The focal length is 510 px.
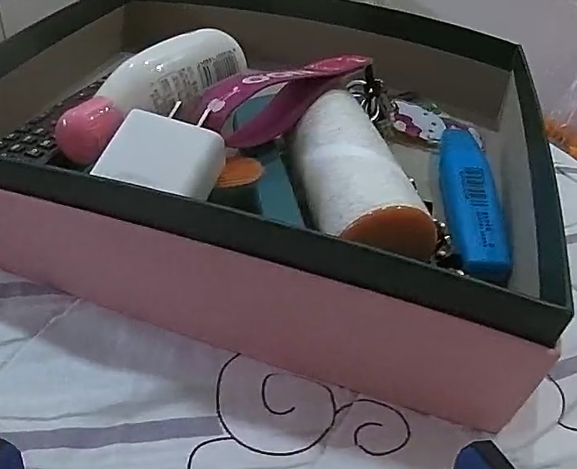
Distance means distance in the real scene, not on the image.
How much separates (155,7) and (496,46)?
0.23 meters

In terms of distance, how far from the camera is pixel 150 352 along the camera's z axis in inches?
6.63

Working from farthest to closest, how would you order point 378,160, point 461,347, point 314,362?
point 378,160 → point 314,362 → point 461,347

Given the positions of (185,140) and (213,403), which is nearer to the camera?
(213,403)

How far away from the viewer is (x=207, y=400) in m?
0.16

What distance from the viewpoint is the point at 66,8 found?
28.6 cm

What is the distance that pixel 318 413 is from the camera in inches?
6.15

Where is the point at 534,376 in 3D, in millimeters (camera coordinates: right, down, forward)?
(73, 39, 134)

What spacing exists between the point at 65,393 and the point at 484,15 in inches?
42.20

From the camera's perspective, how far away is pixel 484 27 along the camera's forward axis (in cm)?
97.0

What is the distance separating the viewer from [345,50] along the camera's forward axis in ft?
1.06

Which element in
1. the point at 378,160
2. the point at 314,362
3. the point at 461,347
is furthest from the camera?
the point at 378,160

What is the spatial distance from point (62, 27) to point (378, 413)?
0.942ft

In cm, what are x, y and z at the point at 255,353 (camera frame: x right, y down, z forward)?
(-1.1, 3.9, 16.7)

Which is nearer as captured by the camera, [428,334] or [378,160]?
[428,334]

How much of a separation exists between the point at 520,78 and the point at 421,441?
214 mm

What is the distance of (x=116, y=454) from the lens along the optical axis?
0.14 metres

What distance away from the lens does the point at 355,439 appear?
0.493 feet

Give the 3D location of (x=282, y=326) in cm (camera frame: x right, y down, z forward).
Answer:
(-0.2, 2.8, 15.4)

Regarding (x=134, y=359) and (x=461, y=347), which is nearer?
(x=461, y=347)

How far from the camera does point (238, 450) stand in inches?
5.69

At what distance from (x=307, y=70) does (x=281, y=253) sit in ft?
0.40

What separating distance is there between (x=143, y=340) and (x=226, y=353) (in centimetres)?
3.0
